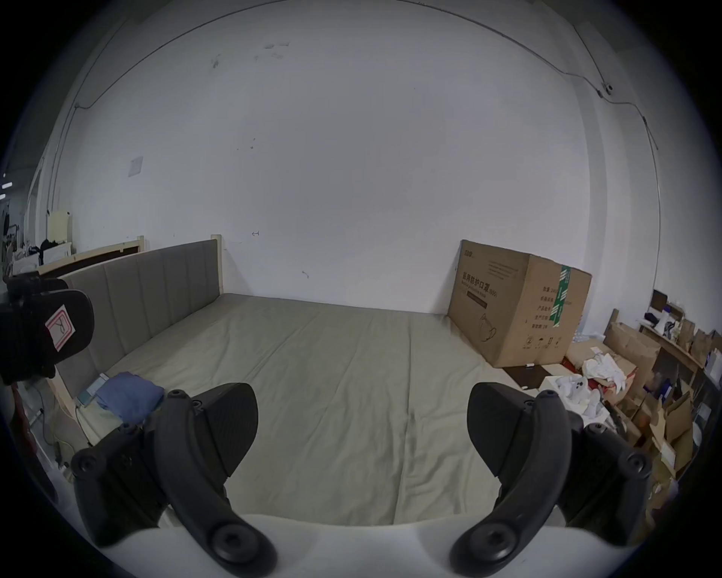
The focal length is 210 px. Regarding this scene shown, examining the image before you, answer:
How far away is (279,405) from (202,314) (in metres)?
0.747

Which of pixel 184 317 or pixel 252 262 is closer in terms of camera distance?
pixel 184 317

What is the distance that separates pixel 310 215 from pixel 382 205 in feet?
1.353

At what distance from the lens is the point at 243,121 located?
3.105 feet

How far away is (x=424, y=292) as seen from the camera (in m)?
1.288

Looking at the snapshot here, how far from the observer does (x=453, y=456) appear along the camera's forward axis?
0.378m

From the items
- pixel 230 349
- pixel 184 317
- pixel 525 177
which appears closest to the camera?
pixel 230 349

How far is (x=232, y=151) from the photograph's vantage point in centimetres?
100.6

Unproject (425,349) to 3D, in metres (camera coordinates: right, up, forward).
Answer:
(0.282, -0.260, 0.876)

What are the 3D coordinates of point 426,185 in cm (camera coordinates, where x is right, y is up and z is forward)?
(38.1, 59.5, 110.0)

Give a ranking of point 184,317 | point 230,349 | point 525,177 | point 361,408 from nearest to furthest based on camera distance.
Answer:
point 361,408 → point 230,349 → point 184,317 → point 525,177

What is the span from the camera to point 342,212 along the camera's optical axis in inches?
45.13

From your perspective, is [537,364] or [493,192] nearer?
[537,364]

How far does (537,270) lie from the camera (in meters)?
0.640

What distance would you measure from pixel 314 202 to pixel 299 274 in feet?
1.406

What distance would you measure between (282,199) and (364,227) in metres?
0.507

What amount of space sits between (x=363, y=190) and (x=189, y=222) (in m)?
1.197

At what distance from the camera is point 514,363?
75.7 centimetres

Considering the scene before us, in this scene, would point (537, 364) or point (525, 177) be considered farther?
point (525, 177)

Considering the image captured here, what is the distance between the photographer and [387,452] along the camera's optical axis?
0.397m

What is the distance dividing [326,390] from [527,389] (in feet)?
2.478

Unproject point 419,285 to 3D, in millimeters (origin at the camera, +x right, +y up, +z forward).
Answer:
(361, 26, 1275)

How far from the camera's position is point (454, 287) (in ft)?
4.160
